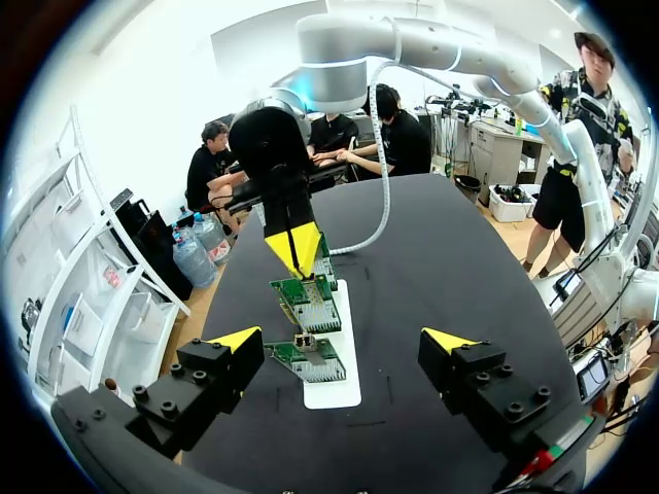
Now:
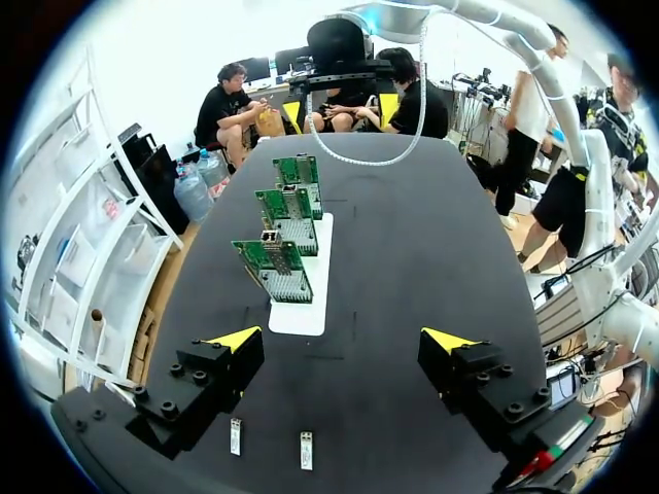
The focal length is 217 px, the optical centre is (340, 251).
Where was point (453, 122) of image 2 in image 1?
[434, 147]
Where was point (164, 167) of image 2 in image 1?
[160, 233]
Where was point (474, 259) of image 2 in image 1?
[490, 295]
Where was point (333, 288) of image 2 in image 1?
[361, 354]
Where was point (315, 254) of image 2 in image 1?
[339, 329]
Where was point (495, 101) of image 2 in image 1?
[470, 115]
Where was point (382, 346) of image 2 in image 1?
[420, 402]
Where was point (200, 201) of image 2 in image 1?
[201, 265]
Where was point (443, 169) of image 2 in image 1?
[441, 206]
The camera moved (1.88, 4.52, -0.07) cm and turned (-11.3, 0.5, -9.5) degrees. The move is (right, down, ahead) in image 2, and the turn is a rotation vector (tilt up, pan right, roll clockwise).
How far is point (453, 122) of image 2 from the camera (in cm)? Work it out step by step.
Same point in image 1: (434, 147)
Lens distortion: too large to triangulate
Estimated depth ≈ 198.4 cm
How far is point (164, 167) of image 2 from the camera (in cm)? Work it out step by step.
Same point in image 1: (160, 233)
Lens distortion: too large to triangulate
Estimated depth ≈ 114.5 cm
